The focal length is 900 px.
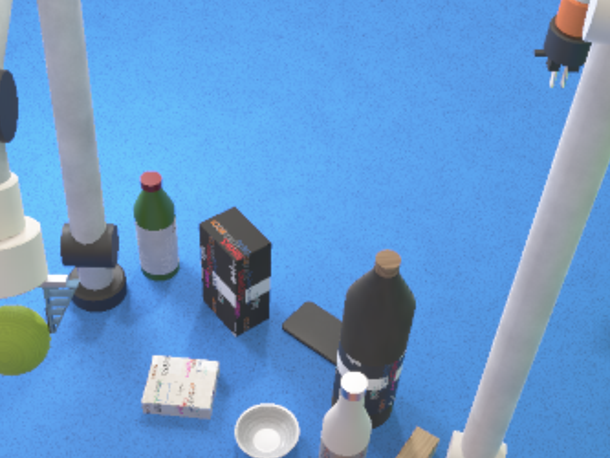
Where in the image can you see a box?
[235, 270]

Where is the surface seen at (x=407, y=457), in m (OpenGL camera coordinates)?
(0.136, -0.303, -1.178)

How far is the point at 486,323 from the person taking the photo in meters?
1.39

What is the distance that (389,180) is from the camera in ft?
5.24

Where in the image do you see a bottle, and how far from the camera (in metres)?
(345, 440), 1.065 metres

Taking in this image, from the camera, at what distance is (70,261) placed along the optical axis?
1291 mm

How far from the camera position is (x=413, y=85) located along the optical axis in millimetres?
1789

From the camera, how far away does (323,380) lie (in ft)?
4.26

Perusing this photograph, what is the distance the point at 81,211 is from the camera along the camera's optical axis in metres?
1.25

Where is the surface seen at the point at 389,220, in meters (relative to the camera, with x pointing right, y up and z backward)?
(0.143, 0.014, -1.528)

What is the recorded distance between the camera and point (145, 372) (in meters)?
1.29

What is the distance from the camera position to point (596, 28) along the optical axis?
68.2 cm
